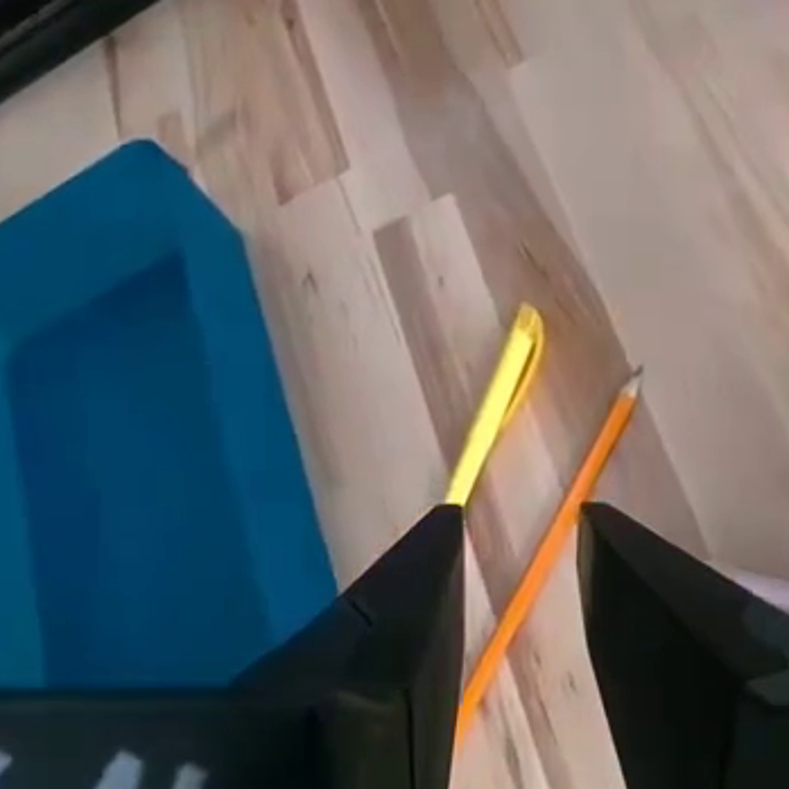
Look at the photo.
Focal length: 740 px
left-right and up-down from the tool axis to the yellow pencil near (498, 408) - right: 0.2 in, down: 2.2 in
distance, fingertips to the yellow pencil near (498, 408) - 8.1 in
